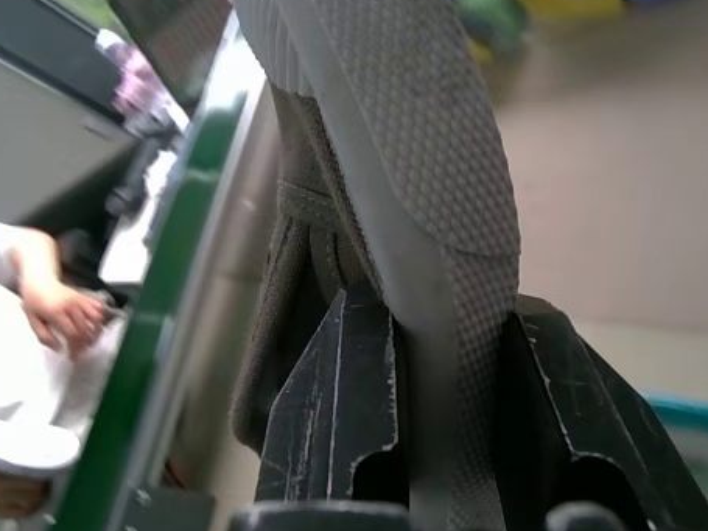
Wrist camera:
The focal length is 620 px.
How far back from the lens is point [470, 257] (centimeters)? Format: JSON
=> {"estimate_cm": 7.2}
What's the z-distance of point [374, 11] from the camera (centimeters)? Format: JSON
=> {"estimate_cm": 7.2}
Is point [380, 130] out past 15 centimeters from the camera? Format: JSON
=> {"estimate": false}
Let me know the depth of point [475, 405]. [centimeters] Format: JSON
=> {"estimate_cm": 7.8}
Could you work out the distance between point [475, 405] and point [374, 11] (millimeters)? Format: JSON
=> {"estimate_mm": 50}
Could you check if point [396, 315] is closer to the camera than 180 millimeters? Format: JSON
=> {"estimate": true}
